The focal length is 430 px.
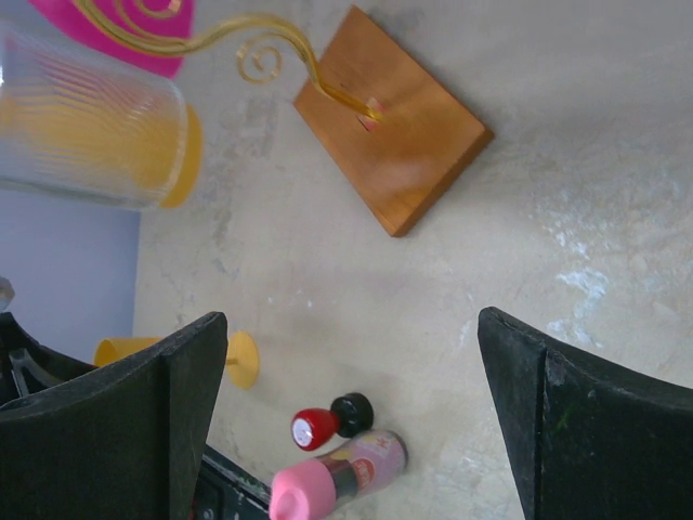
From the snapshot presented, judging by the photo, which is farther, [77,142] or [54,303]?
[54,303]

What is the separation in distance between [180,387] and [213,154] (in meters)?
0.573

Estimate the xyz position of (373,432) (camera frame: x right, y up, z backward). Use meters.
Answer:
(0.017, -0.151, -0.383)

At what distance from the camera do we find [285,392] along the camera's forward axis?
498mm

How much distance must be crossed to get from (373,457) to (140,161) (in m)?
0.284

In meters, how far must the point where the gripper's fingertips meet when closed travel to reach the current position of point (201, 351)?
0.051

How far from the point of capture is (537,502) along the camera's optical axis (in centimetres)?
10.3

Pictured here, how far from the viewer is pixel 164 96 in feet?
0.633

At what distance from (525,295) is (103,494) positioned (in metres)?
0.299

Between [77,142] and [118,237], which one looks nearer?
[77,142]

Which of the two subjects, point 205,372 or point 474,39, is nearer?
point 205,372

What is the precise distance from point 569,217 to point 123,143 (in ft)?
0.917

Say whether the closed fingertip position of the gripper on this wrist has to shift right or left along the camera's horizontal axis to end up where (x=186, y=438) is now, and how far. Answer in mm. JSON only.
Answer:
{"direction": "left", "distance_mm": 44}

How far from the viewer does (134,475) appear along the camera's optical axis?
0.284 ft

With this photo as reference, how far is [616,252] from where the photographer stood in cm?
28.0

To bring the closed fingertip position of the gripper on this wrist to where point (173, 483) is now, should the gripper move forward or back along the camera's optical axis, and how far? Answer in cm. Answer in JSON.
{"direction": "back", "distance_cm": 4.5}

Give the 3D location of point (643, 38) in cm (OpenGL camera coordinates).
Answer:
(19.0, 14.8, -27.4)

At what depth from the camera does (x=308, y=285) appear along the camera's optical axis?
0.478 m

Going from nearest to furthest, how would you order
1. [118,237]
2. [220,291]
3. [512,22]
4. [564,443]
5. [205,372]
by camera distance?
[564,443] < [205,372] < [512,22] < [220,291] < [118,237]

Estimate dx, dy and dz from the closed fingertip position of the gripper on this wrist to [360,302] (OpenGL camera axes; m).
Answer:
(0.007, -0.021, -0.277)

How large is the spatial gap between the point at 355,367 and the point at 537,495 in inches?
13.03

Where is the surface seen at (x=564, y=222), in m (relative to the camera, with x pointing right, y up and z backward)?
(0.151, 0.031, -0.302)

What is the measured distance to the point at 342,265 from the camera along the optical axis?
1.456 feet

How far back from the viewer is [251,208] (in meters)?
0.555

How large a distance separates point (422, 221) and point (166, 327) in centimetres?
51.6

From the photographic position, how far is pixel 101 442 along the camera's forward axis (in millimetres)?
75

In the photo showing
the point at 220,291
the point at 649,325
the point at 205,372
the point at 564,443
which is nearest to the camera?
the point at 564,443
